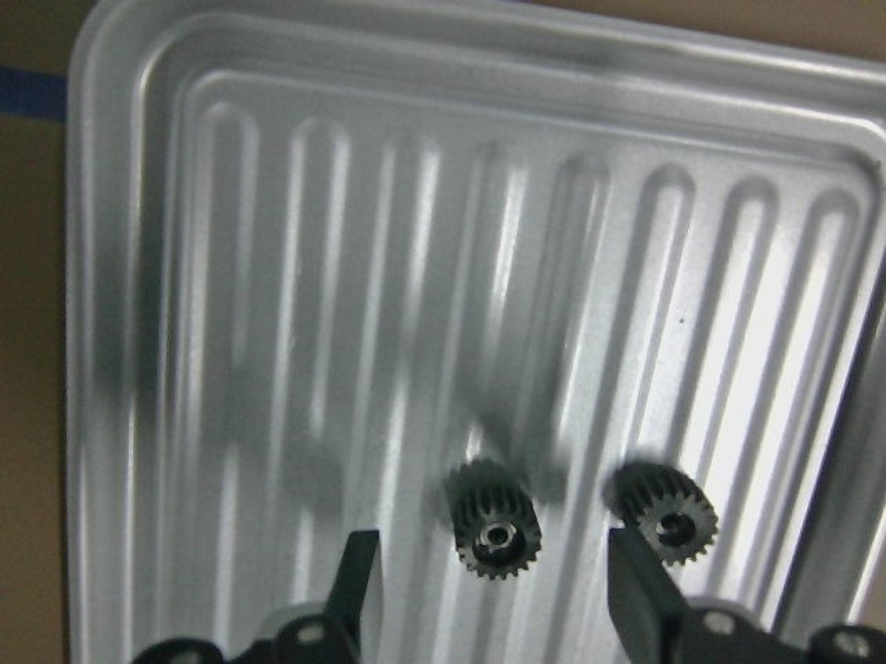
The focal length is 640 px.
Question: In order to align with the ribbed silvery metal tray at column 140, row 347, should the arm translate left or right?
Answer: Left

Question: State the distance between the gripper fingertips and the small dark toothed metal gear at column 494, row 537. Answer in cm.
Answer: 0.7 centimeters

